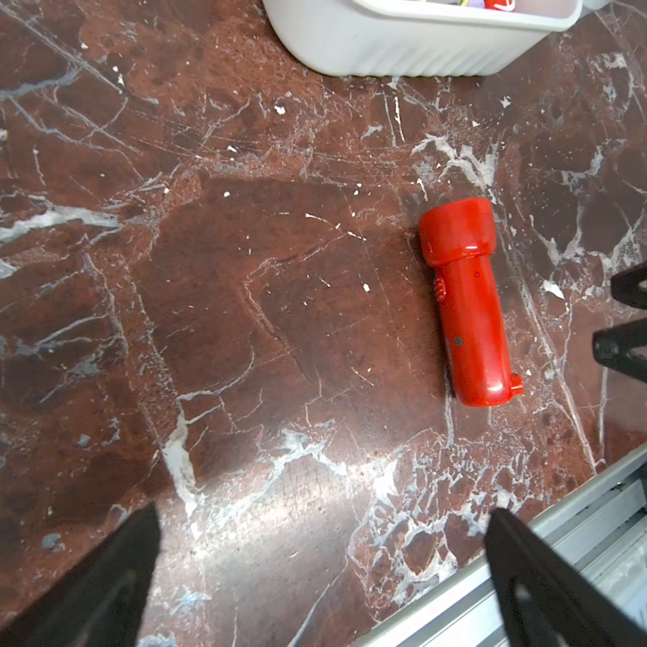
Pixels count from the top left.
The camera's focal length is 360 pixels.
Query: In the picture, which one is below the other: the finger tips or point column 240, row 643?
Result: Point column 240, row 643 appears below the finger tips in the picture.
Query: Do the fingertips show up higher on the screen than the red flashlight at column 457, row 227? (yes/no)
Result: No.
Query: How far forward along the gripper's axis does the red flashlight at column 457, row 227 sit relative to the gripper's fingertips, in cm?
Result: The red flashlight at column 457, row 227 is 15.7 centimetres ahead.
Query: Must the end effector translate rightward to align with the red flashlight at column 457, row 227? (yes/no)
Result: yes
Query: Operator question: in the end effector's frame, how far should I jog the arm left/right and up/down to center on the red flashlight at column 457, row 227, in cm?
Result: It's 8.3 centimetres right and 3.7 centimetres up.
